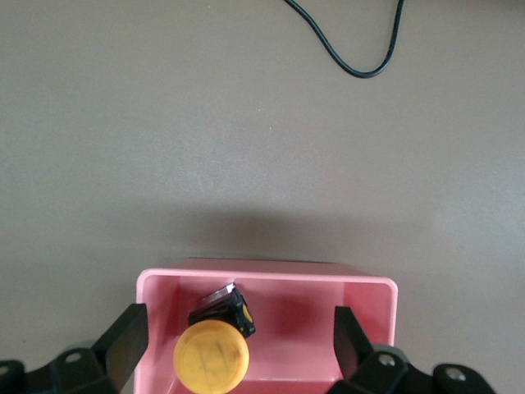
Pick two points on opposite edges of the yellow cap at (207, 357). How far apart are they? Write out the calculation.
Actual size ≈ 3.8 cm
Endpoints: (174, 357), (248, 357)
Size in the image = 248 − 174 = 74 px
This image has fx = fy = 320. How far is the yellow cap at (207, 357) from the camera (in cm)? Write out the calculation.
Depth = focal length × actual size / size in the image = 320 × 3.8 / 74 = 16.4 cm
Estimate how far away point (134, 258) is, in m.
0.24
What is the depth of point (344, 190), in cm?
24.7
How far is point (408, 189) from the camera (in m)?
0.25
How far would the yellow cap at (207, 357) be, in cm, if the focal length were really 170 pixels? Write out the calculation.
Depth = focal length × actual size / size in the image = 170 × 3.8 / 74 = 8.7 cm
